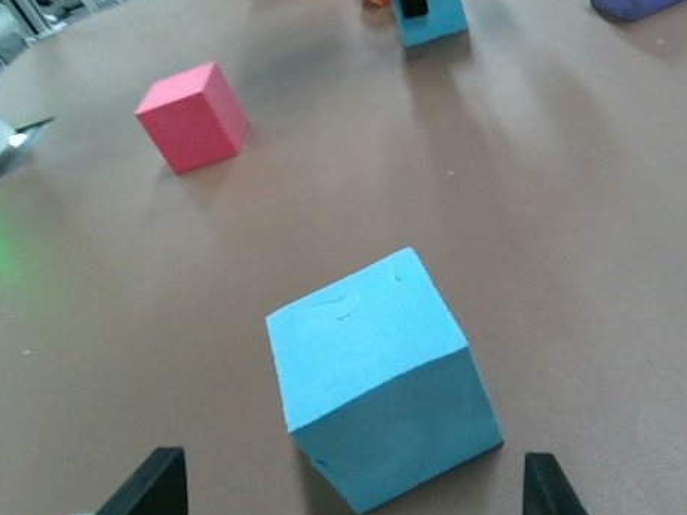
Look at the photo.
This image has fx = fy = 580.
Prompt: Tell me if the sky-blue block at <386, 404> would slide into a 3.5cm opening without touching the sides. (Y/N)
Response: N

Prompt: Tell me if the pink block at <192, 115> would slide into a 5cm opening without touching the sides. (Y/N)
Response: N

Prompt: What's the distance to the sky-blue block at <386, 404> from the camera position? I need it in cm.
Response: 18.5cm

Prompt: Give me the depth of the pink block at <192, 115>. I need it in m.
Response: 0.450m

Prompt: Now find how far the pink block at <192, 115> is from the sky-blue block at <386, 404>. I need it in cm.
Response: 34.7cm

